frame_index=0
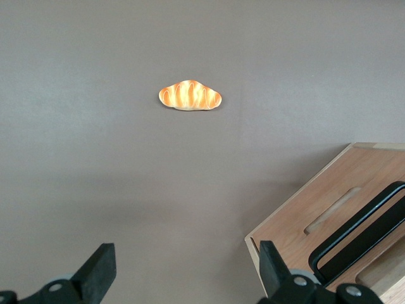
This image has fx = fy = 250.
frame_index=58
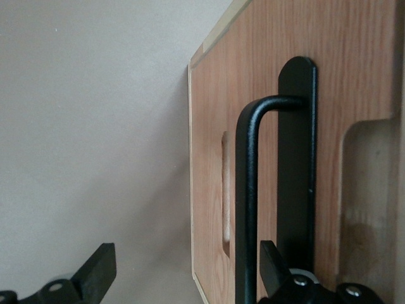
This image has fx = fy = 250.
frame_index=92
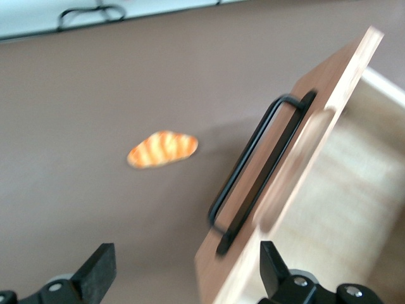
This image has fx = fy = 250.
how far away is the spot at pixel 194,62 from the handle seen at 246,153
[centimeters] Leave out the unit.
33.5

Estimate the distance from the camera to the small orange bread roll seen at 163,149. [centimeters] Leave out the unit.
47.7

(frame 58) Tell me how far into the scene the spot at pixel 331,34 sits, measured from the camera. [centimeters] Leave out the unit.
10.8

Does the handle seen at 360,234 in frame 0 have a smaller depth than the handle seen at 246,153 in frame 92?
Nope.

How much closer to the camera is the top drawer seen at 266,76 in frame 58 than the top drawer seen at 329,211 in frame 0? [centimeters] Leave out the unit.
25.3

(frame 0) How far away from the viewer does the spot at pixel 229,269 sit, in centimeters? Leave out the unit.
57.2

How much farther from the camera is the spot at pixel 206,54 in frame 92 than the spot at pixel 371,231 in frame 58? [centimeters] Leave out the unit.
42.4

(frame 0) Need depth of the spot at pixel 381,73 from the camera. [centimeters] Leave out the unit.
54.5

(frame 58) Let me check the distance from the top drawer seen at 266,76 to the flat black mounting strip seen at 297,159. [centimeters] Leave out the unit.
6.3

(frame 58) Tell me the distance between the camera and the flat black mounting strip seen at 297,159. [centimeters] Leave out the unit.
12.6

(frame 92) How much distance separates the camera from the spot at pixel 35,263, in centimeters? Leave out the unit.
47.0

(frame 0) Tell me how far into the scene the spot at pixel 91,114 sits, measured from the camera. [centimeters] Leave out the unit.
55.0

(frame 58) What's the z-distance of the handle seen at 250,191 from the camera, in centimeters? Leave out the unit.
11.4

